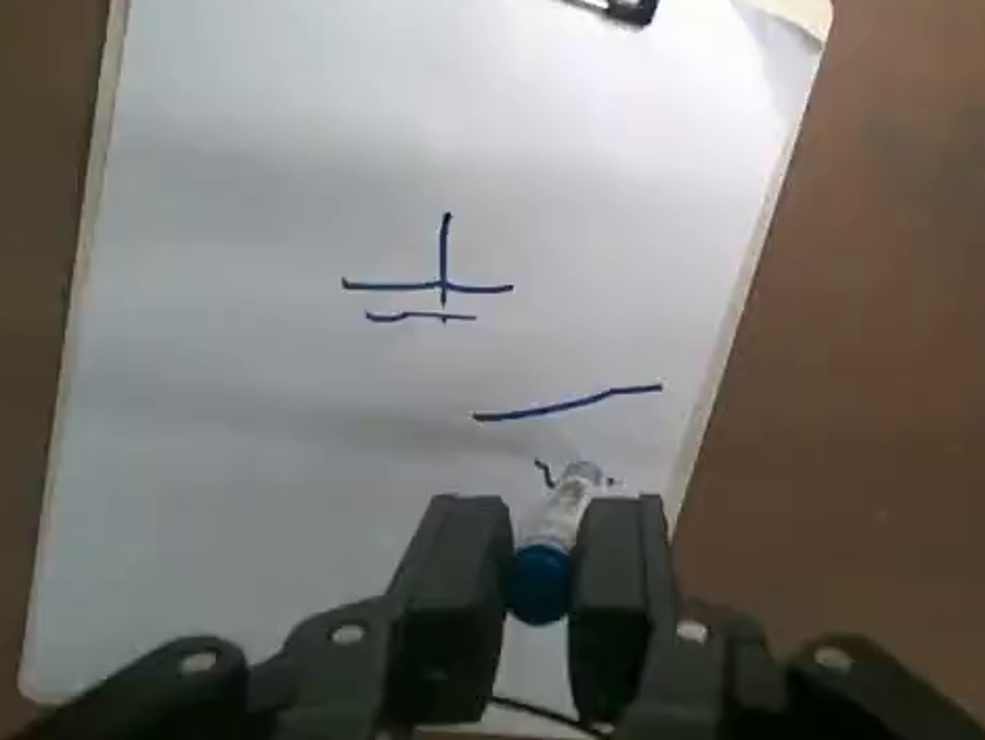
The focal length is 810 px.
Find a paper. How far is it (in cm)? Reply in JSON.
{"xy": [300, 110], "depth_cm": 25.4}
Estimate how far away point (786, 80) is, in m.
0.281
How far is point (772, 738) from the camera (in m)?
0.095
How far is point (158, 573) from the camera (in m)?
0.285
